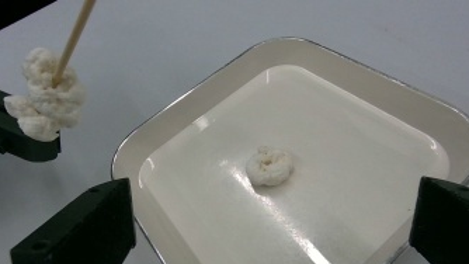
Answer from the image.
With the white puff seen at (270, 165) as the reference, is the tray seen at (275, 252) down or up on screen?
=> down
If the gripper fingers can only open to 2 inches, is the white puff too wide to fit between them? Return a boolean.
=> false
